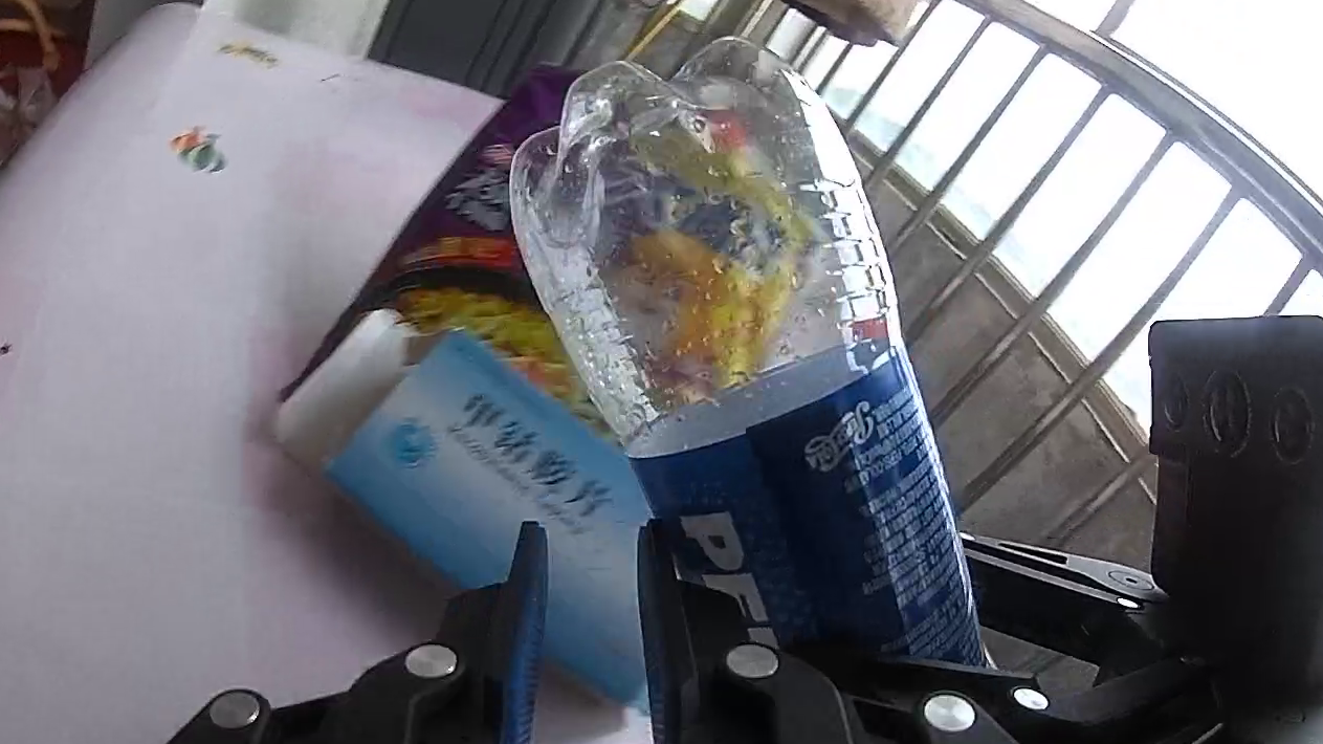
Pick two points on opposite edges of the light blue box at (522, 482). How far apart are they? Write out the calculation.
Physical span ~ 7.0 cm
Edges: (447, 579), (575, 416)
Span in the image = sqrt((575 - 447)**2 + (579 - 416)**2) = 207 px
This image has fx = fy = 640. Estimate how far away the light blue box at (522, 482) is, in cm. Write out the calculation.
Distance from the camera = focal length * physical span / span in the image = 640 * 7.0 / 207 = 21.6 cm
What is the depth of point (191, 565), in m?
0.173
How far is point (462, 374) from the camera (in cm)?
21.1
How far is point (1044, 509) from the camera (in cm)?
76.0
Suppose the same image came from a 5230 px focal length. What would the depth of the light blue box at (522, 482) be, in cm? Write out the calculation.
Distance from the camera = focal length * physical span / span in the image = 5230 * 7.0 / 207 = 176.9 cm
